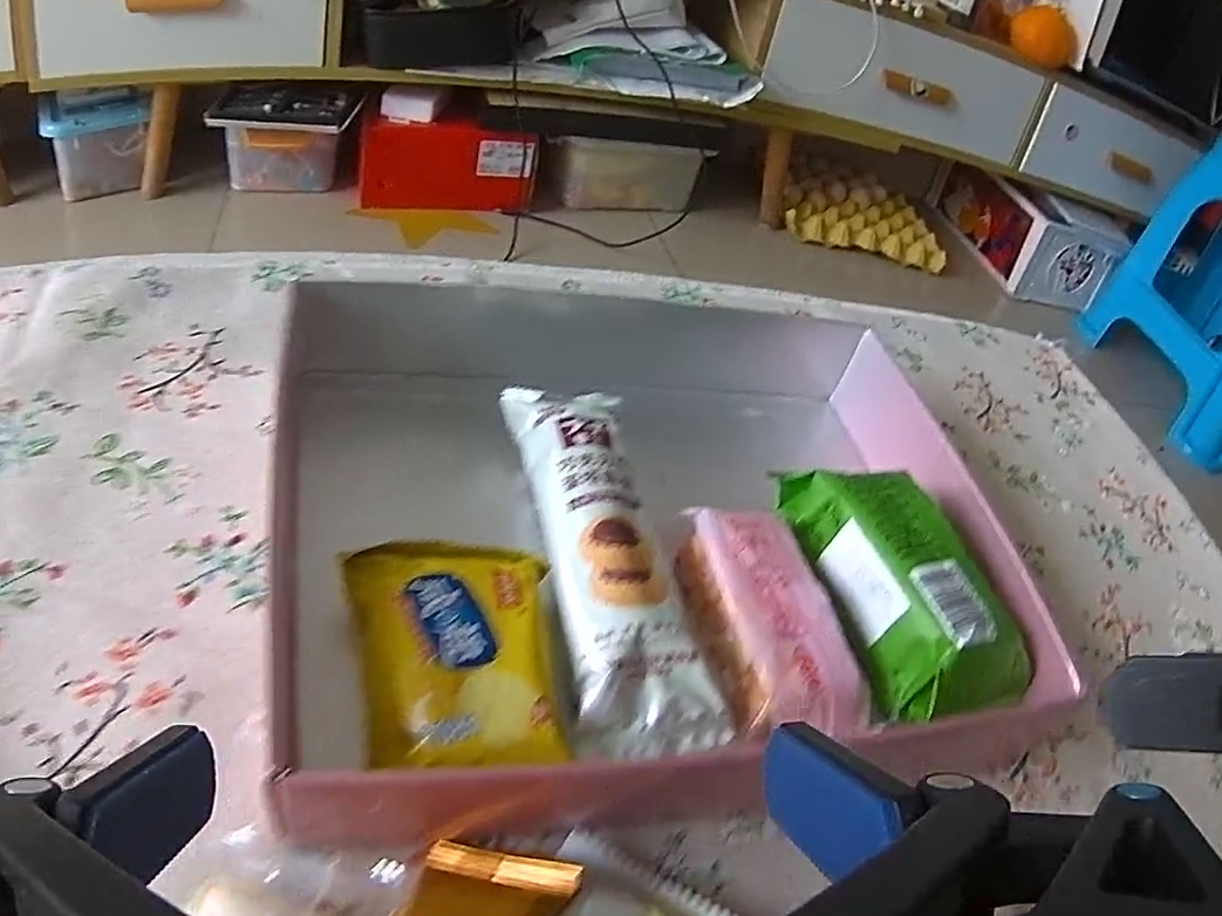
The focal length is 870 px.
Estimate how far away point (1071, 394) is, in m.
0.368
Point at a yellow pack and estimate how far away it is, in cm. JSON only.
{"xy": [452, 634], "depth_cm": 19.8}
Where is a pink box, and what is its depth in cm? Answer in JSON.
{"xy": [394, 444], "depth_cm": 26.5}
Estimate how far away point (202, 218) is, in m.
0.863
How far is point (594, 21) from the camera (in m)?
0.785
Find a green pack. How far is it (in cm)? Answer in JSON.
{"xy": [935, 640], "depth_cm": 20.1}
